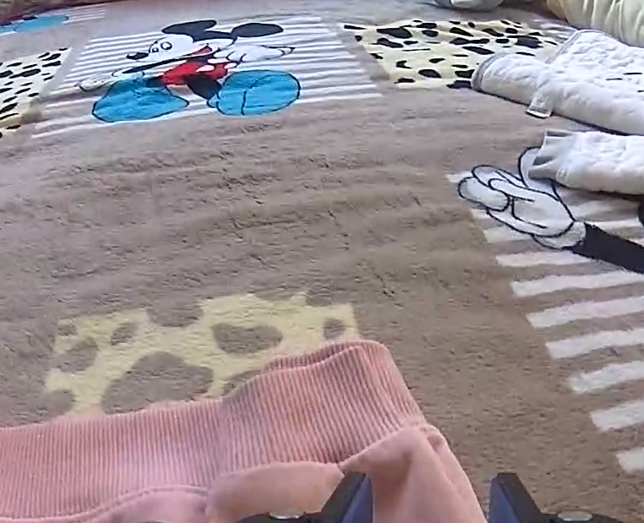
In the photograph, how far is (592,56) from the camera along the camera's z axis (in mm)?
597

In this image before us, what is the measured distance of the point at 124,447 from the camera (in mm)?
218

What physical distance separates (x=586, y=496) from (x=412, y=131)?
0.317 meters

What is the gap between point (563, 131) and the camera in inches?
17.22

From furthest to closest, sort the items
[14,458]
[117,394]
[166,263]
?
[166,263] → [117,394] → [14,458]

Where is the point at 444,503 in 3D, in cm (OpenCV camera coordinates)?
(3.6, 7.3, 17.9)

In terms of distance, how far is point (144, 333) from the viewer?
0.923ft

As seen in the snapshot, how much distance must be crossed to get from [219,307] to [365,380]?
0.338 feet

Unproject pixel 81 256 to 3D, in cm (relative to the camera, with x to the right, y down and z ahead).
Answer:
(-13.4, -0.6, 33.3)

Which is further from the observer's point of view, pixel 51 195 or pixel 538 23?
pixel 538 23

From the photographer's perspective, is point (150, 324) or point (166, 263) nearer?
point (150, 324)

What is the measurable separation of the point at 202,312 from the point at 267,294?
3.3 cm

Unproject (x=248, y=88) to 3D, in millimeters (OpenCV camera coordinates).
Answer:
(-69, -155, 551)

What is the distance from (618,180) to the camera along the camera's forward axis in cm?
37.3

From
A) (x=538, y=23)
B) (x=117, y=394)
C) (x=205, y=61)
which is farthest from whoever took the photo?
(x=538, y=23)

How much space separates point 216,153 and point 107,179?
0.077 metres

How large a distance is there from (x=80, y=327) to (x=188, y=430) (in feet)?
0.310

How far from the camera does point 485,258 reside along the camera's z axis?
1.069 ft

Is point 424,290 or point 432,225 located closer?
point 424,290

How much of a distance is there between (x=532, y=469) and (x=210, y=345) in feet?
0.477

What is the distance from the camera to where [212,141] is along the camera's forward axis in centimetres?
44.8

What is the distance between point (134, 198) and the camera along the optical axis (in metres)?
0.382

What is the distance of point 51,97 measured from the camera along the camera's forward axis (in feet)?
1.850
